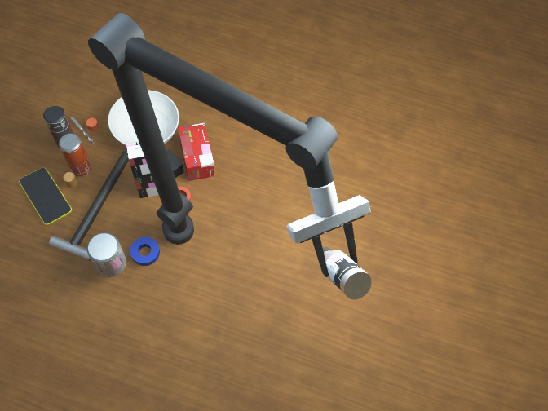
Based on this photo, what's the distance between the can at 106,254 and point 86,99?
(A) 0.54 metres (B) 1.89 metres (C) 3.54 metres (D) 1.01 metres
A
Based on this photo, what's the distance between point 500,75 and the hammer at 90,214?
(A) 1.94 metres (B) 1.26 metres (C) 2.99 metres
B
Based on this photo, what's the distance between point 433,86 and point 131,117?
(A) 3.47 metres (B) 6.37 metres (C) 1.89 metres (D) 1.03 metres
D
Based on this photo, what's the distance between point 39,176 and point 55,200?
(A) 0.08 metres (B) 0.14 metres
A
